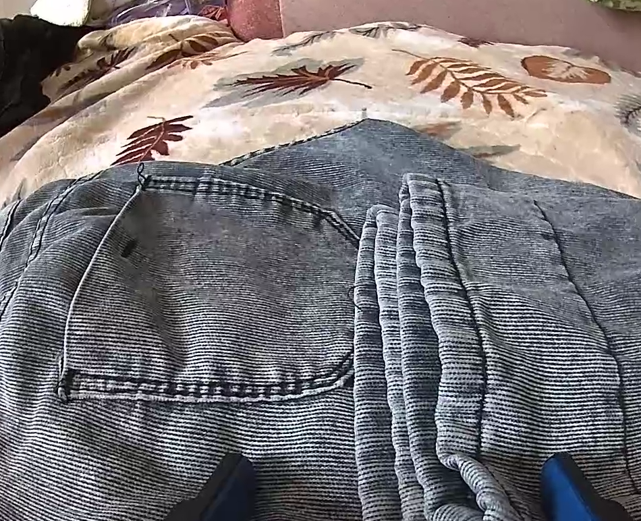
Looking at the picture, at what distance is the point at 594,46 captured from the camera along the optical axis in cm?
49.4

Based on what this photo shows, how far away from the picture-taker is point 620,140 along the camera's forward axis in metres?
0.246

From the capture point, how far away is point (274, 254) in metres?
0.164

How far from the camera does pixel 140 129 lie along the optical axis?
0.324 m

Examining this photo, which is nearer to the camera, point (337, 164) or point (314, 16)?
point (337, 164)

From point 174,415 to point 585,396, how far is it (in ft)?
0.423

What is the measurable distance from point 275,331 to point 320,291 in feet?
0.080

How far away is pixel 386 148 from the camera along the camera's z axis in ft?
0.735

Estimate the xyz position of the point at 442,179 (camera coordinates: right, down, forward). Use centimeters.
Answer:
(6.2, -4.4, 20.8)

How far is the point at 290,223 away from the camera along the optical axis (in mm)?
180

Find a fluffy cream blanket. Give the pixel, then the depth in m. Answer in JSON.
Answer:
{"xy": [465, 81], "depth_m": 0.343}

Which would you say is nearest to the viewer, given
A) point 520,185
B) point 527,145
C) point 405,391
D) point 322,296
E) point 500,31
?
point 405,391

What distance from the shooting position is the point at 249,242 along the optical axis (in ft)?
0.551

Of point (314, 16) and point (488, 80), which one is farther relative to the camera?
point (314, 16)

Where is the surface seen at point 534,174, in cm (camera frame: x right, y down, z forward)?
(13.1, -6.0, 23.6)

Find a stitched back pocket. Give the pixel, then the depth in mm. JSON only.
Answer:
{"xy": [208, 304], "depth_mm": 142}

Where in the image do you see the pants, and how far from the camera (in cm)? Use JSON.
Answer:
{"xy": [276, 317], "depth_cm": 14.0}

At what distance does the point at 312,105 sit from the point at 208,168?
148 mm

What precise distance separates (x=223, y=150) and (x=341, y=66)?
18.6cm

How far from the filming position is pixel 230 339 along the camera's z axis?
0.131 metres
